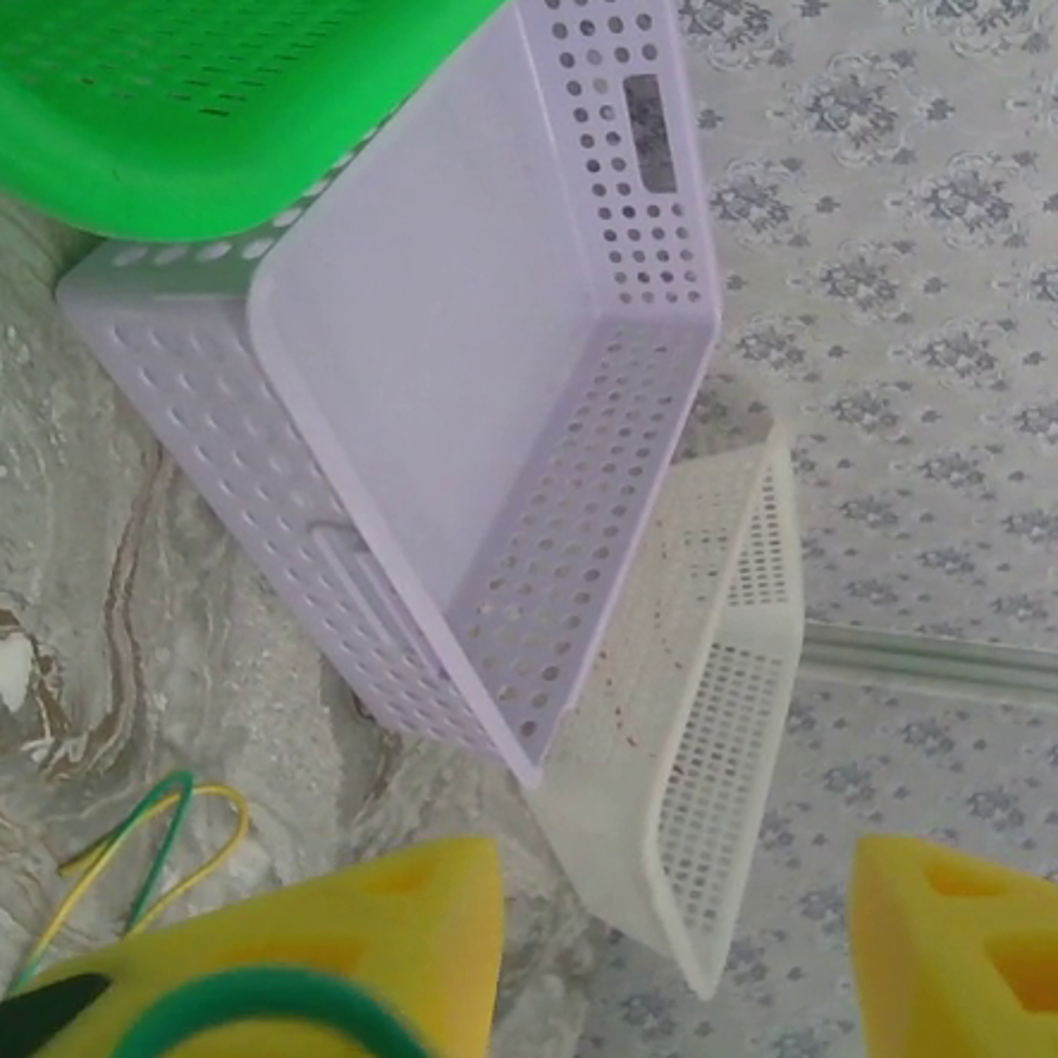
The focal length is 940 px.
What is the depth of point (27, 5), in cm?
22.8
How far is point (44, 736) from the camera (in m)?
0.268
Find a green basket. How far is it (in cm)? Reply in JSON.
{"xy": [158, 101], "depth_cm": 19.9}
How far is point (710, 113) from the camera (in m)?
0.539
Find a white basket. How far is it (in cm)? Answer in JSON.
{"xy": [653, 796], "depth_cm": 48.5}
